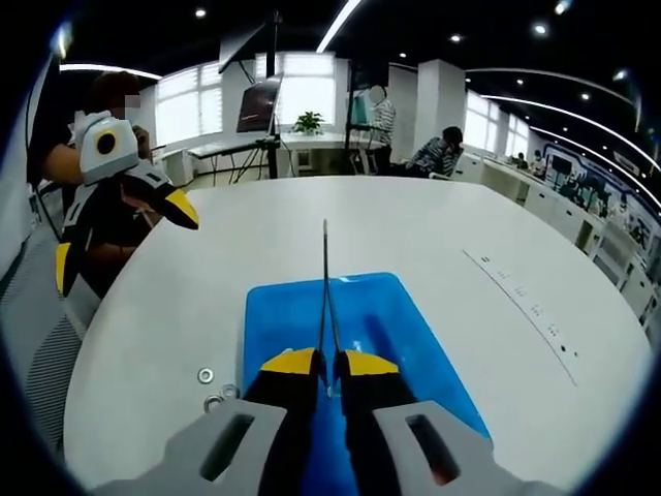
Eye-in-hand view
Q: Identify whichever of the point at (x=474, y=260) and the point at (x=466, y=110) lies farther from the camera.
A: The point at (x=466, y=110).
Q: quick check: the point at (x=348, y=318) or the point at (x=227, y=162) closer to cam?
A: The point at (x=348, y=318).
Q: When you look at this photo, can you tell me which of the two, the point at (x=470, y=193) or the point at (x=409, y=112), is positioned farther away from the camera that took it?
A: The point at (x=409, y=112).
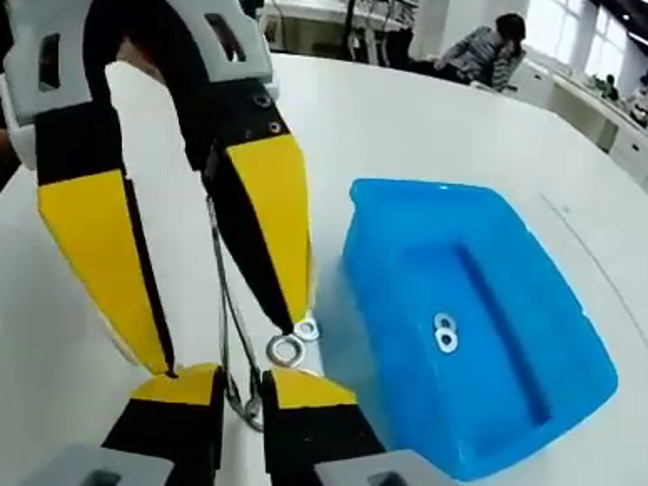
Q: Identify whichever of the point at (x=161, y=244) and the point at (x=334, y=428) lies farther from the camera.
A: The point at (x=161, y=244).
Q: quick check: the point at (x=49, y=224) or the point at (x=384, y=336) closer to cam?
A: The point at (x=49, y=224).
Q: When you look at this photo, can you tell me which of the two, the point at (x=448, y=50) or the point at (x=334, y=450), is positioned farther away from the camera that took it?
A: The point at (x=448, y=50).
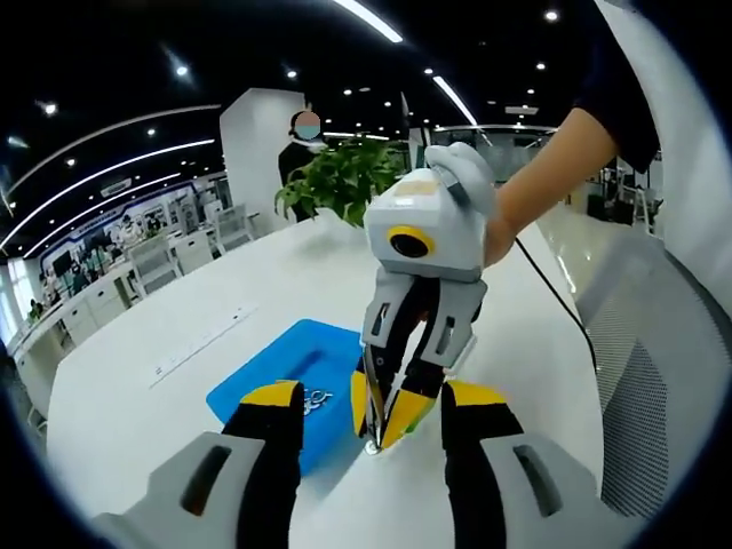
Q: Identify whichever of the point at (x=257, y=172) and the point at (x=461, y=326) lies farther from the camera.
A: The point at (x=257, y=172).
Q: quick check: the point at (x=403, y=214) or the point at (x=347, y=249) closer to cam?
A: The point at (x=403, y=214).
Q: When you look at this photo, can you tell me which of the two, the point at (x=263, y=120) or the point at (x=365, y=195), is positioned farther away from the camera that took it?
A: The point at (x=263, y=120).
